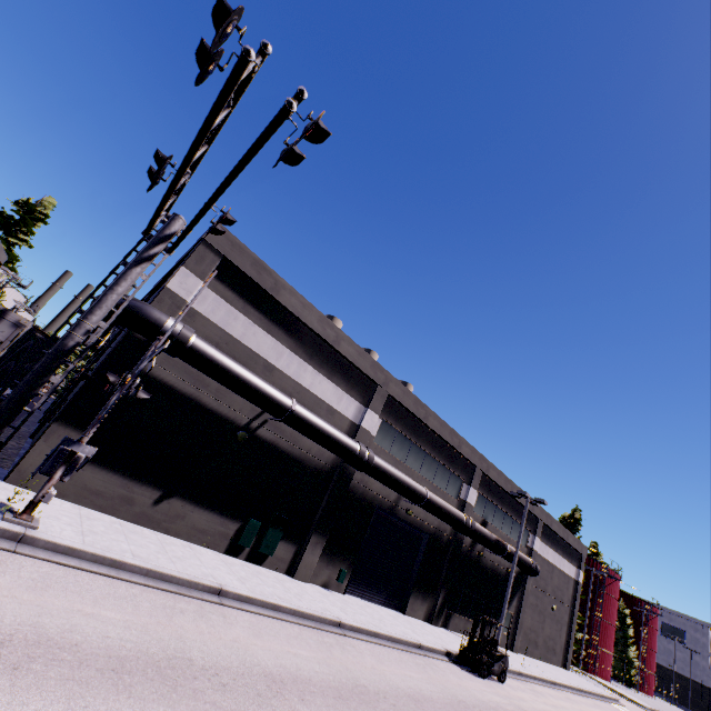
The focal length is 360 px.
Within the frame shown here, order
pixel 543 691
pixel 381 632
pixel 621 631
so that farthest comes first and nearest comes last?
pixel 621 631 → pixel 543 691 → pixel 381 632

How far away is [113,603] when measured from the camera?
7191mm

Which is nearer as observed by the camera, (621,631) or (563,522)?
(563,522)

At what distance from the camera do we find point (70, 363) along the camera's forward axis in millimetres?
9844

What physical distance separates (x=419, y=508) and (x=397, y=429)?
202 inches

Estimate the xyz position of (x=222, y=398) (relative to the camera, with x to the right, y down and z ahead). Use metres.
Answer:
(-5.37, 1.73, 14.38)

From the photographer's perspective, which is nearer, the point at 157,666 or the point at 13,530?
the point at 157,666

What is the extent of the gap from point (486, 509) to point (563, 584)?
16.0 metres

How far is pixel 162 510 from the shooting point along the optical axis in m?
12.8

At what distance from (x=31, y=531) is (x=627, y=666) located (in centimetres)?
7332

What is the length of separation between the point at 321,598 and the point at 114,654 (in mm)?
10632

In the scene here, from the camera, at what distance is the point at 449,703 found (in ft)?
35.2

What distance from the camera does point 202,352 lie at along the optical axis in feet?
41.2

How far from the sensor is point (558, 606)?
32.4 metres

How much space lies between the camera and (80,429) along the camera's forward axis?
37.0ft

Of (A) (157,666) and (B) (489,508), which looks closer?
(A) (157,666)

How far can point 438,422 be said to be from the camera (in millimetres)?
22547

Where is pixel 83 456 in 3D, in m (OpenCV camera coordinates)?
(-6.86, 2.54, 8.98)

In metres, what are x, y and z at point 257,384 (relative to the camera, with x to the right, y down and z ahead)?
(-3.82, 1.14, 13.80)

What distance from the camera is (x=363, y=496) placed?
1872cm

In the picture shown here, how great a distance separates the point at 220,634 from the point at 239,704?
2.40 m

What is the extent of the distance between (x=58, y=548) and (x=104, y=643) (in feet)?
10.9

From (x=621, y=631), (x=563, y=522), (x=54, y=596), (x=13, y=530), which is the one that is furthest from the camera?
(x=621, y=631)
